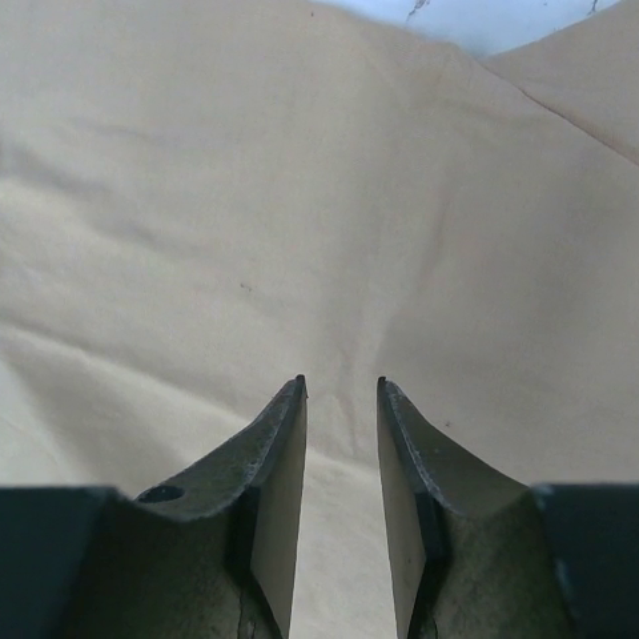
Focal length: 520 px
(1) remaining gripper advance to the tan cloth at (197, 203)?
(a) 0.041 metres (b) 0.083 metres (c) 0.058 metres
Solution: (b) 0.083 metres
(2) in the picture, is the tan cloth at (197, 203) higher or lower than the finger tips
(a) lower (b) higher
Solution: (b) higher
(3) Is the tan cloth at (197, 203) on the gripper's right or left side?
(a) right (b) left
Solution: (b) left
